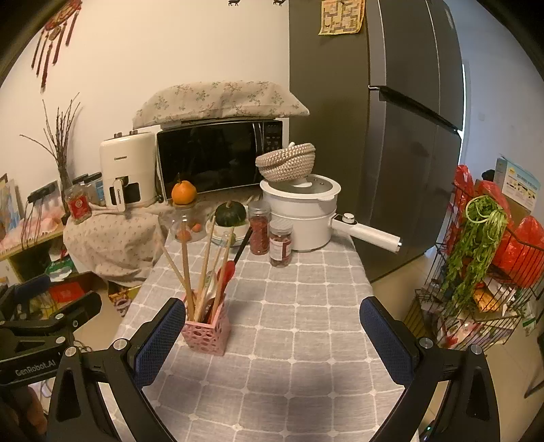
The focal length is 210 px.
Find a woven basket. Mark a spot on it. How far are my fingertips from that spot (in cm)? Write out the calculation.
Where the fingertips would meet: pixel (275, 296), depth: about 12.9 cm
Woven basket: pixel (287, 161), depth: about 51.8 cm
Forward = object depth - fingertip depth = 51.8 - 12.9 = 38.9 cm
Right of the fingertips: about 3.6 cm
Down from the fingertips: about -23.7 cm
Distance = sqrt(forward^2 + right^2 + down^2) = sqrt(38.9^2 + 3.6^2 + (-23.7)^2) = 45.7 cm
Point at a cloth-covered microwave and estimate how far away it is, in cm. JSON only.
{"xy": [217, 156], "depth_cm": 65.7}
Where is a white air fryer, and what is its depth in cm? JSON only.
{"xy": [127, 167], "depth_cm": 58.0}
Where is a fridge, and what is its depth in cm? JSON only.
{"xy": [408, 153], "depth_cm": 58.1}
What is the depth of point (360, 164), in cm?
62.5
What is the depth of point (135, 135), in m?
0.56
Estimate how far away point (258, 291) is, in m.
0.48
